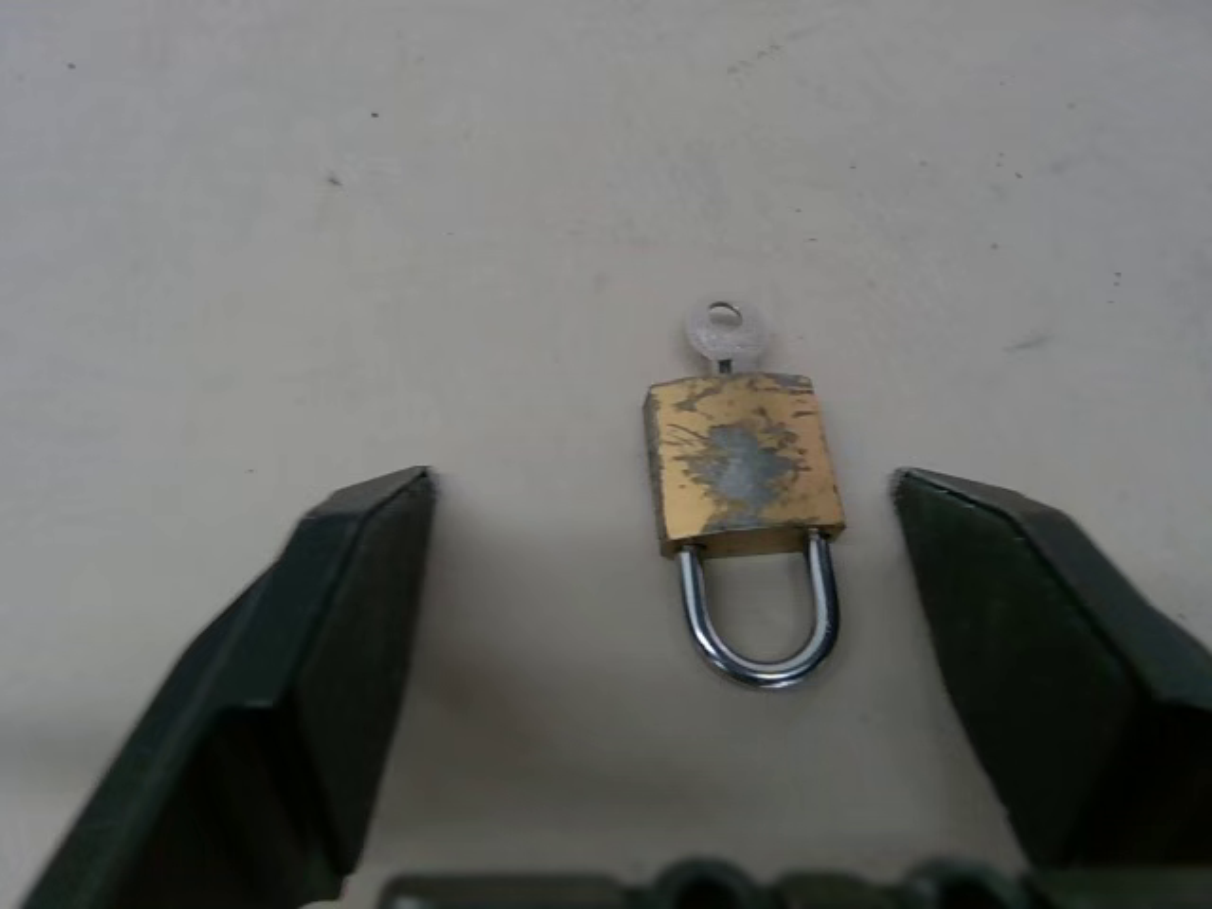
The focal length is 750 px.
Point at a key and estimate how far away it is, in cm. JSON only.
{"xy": [724, 338], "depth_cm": 11.5}
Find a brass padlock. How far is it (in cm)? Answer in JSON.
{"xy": [743, 463], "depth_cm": 10.0}
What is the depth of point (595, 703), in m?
0.094
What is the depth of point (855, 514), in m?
0.105
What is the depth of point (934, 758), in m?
0.090
